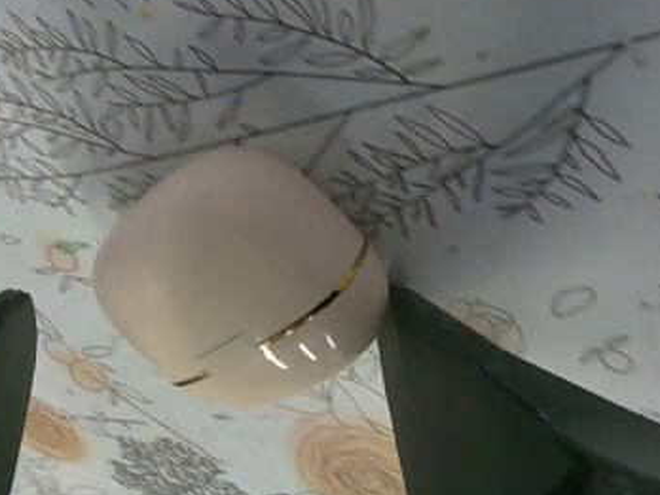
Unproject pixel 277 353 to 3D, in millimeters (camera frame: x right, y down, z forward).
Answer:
(-9, 17, 137)

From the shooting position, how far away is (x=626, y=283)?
5.31 inches

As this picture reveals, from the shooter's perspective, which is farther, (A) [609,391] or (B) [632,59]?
(A) [609,391]

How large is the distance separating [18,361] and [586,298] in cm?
9.4

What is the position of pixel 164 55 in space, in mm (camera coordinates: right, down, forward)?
(-28, -33, 136)

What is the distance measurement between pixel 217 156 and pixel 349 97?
26mm

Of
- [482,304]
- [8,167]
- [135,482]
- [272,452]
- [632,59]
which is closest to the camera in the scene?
[632,59]

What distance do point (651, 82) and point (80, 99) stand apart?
95 mm

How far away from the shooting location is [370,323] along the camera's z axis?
0.145 m

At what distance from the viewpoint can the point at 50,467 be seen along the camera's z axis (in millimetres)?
253

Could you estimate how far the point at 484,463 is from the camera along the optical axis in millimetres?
98

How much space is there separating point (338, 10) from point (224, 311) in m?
0.050

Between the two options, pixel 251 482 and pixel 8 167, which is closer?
pixel 8 167

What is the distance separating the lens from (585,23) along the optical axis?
110 mm

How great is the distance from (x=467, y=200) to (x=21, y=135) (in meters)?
0.089

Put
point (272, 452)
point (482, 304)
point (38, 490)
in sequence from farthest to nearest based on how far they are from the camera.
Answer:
point (38, 490), point (272, 452), point (482, 304)

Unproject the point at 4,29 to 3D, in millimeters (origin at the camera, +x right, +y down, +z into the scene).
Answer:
(-60, -40, 143)

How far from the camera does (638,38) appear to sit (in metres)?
0.110

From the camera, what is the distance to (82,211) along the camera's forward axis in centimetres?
16.9

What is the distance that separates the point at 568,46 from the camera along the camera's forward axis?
0.371 feet

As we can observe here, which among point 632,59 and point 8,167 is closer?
point 632,59

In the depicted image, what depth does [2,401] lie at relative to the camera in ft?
0.396

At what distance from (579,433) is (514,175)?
0.170 ft
